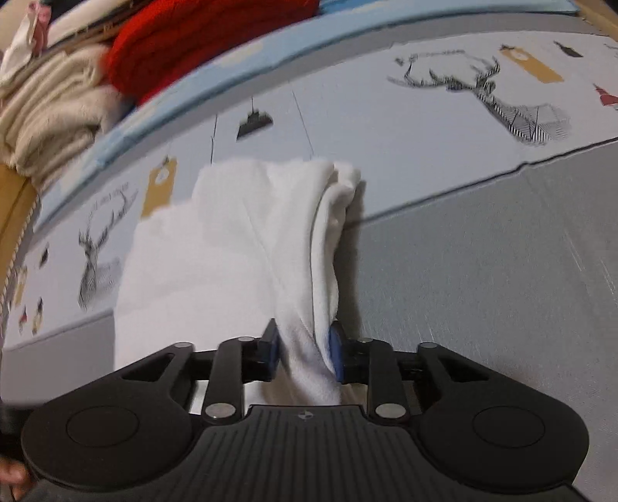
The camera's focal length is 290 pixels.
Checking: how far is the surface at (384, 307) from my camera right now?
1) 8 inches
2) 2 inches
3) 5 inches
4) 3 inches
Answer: 1
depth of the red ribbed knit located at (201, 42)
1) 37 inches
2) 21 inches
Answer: 2
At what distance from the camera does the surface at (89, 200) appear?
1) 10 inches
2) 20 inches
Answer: 2
